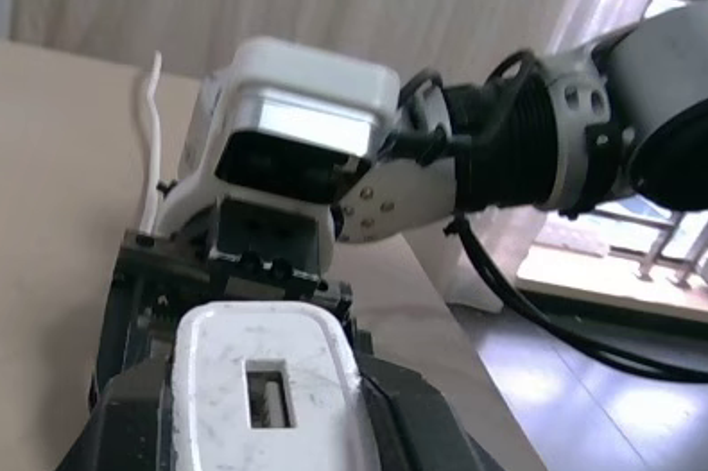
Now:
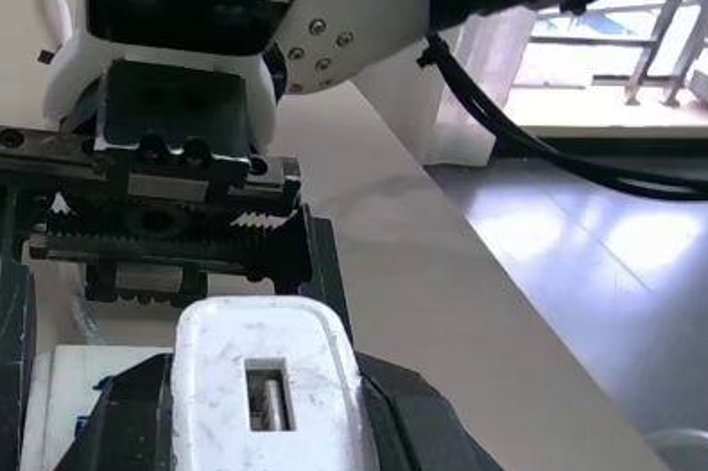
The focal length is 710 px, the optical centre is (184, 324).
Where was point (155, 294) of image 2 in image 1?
hidden
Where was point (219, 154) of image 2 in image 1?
[298, 271]
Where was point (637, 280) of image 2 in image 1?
[632, 449]
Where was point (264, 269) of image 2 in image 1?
hidden
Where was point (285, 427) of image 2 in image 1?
moved
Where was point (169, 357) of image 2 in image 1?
on the gripper
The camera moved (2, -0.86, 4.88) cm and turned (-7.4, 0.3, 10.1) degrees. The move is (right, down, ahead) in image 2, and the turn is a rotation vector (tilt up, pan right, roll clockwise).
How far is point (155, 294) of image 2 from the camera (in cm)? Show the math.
Match in image 1: hidden, so can't triangulate
Depth ≈ 19.6 cm
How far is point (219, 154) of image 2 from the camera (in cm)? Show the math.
Match in image 1: (298, 271)
Lens distortion: small
With the camera's turn undone = (298, 271) rotated by (7.4, -0.3, -10.1) degrees = (277, 159)
Parallax in x = 277 - 219 = 58 px
Pixels from centre = 277 - 184 = 93 px
Depth = (focal length * move right - pixels from centre * move ahead) / parallax = (710 * 2 - 93 * 4.88) / 58 = (1420 - 453.84) / 58 = 966.16 / 58 = 16.7 cm
